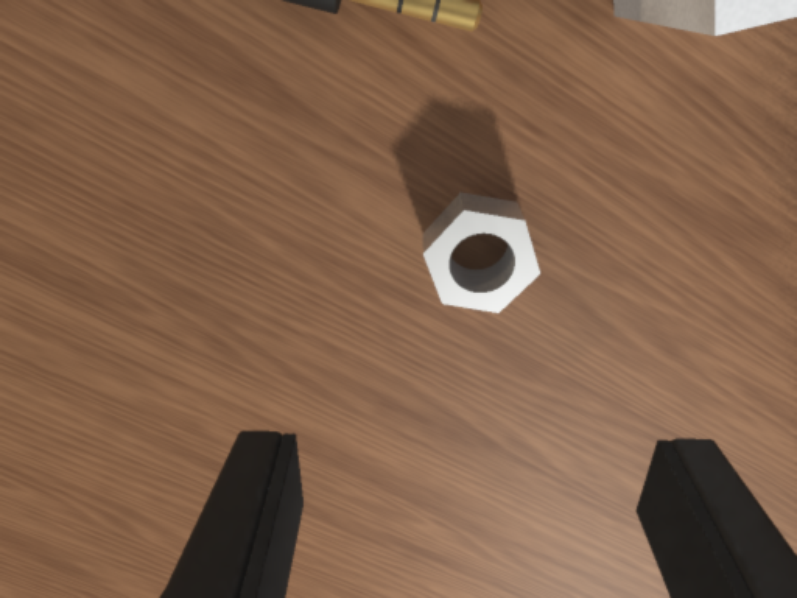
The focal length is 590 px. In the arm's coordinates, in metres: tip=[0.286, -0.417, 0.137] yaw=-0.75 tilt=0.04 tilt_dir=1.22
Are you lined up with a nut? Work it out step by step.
Nut: at (489, 279)
Going straight down, the gripper lands at: (449, 252)
Gap right in the image ~ 0.011 m
Gap up in the image ~ -0.005 m
Image right, in the arm's axes = (cos(yaw), sin(yaw)) = (cos(-0.75), sin(-0.75)) = (0.732, -0.682)
Image up, in the arm's axes = (-sin(yaw), cos(yaw)) = (0.682, 0.732)
Move = gap right * image right + gap up * image up = 0.011 * (0.732, -0.682) + (-0.005) * (0.682, 0.732) = (0.005, -0.011) m
Target = tip + move = (0.286, -0.417) + (0.005, -0.011) = (0.291, -0.428) m
Length of the move = sqrt(0.005**2 + (-0.011)**2) = 0.012 m
Lined up (within 0.02 m)? 0.012 < 0.02, so yes
